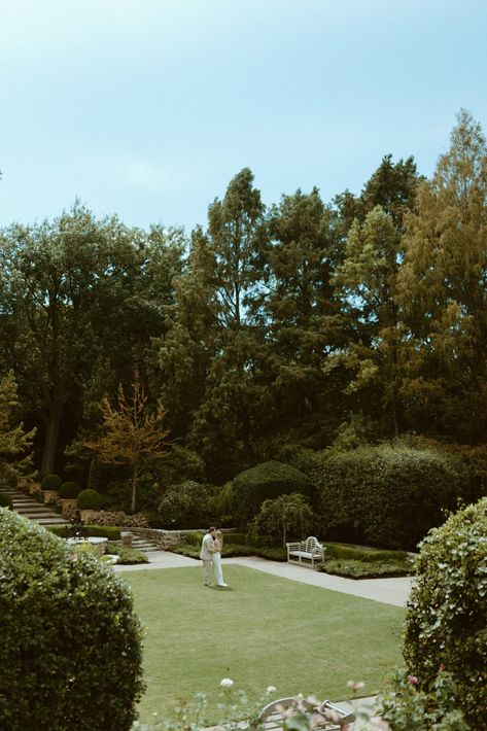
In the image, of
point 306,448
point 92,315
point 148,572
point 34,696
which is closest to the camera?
point 34,696

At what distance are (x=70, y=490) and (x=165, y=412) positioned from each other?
6463 mm

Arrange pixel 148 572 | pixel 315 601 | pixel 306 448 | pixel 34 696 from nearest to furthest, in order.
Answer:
1. pixel 34 696
2. pixel 315 601
3. pixel 148 572
4. pixel 306 448

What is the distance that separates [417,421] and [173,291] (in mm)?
12788

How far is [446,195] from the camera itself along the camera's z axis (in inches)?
948

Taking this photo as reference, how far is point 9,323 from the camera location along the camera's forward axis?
2998 centimetres

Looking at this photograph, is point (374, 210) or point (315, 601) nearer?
point (315, 601)

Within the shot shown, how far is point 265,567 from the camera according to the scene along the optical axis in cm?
1844

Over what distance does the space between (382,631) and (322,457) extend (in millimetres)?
12578

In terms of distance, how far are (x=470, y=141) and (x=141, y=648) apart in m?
24.5

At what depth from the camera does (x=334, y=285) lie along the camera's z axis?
90.0ft

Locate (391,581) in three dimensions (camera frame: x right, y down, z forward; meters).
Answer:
(3.90, 5.67, 16.30)

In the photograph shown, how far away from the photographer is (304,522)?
20.6 metres

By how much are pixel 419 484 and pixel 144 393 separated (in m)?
14.1

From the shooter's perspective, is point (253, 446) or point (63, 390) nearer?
point (253, 446)

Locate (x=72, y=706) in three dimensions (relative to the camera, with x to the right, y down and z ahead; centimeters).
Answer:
(-119, 239, 433)

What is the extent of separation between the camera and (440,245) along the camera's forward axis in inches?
945

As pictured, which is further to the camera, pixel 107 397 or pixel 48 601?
pixel 107 397

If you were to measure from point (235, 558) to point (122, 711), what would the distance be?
16318 mm

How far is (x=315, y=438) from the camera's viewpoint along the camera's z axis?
82.9 ft

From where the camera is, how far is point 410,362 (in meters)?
22.9

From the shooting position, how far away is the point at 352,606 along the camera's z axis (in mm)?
12789

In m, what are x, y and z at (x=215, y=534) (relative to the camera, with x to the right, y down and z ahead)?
(-0.71, 4.30, 15.73)
